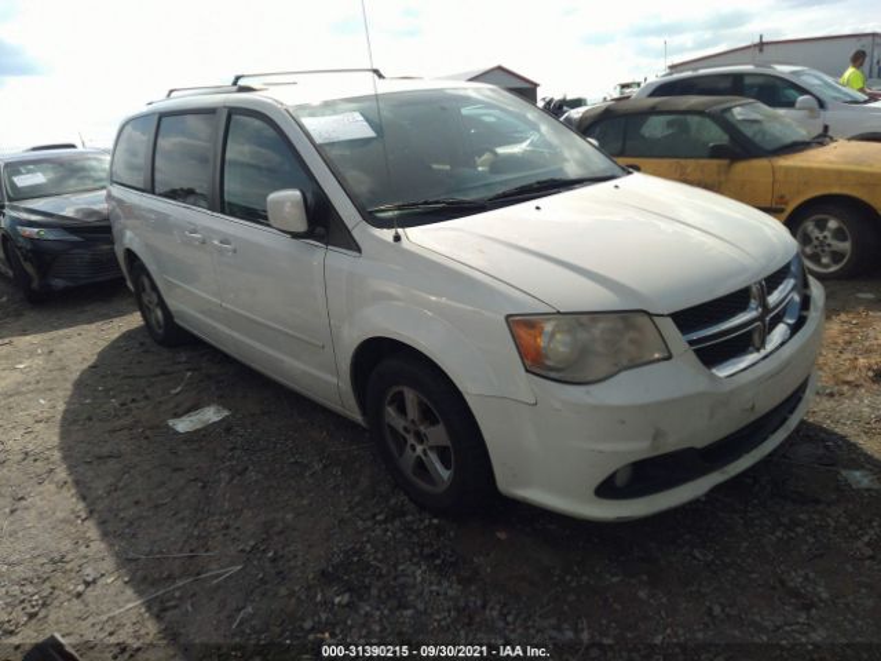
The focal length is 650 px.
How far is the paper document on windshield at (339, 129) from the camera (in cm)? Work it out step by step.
Opposite edges: (301, 118), (376, 135)
Real size: about 35.5 cm
Apparent size = sqrt((376 - 301)^2 + (135 - 118)^2) = 77 px
Distance from the camera = focal length * real size / apparent size = 650 * 35.5 / 77 = 299.7 cm
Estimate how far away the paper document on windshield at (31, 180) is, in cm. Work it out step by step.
Opposite edges: (14, 182), (45, 177)
Real size: about 36.2 cm
Apparent size = sqrt((45 - 14)^2 + (182 - 177)^2) = 31 px
Distance from the camera = focal length * real size / apparent size = 650 * 36.2 / 31 = 759.0 cm
